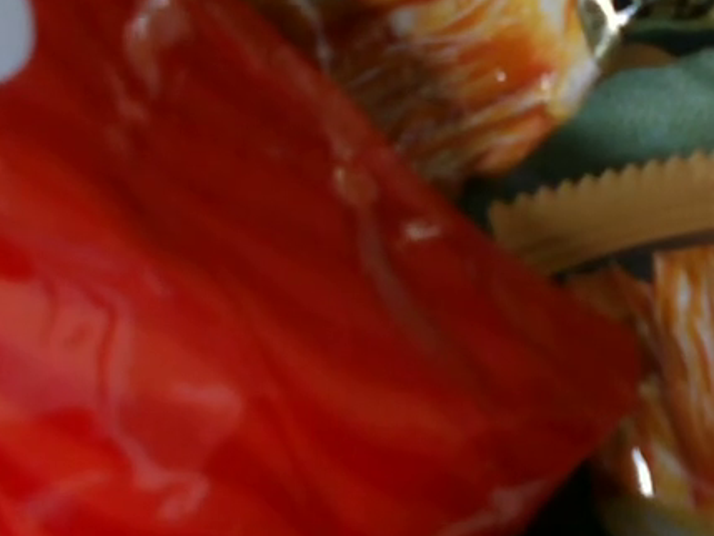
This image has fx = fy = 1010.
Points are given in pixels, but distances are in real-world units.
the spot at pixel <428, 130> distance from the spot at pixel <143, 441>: 6 centimeters
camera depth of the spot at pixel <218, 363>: 7 centimeters
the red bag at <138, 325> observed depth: 7 centimeters
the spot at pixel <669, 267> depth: 11 centimeters
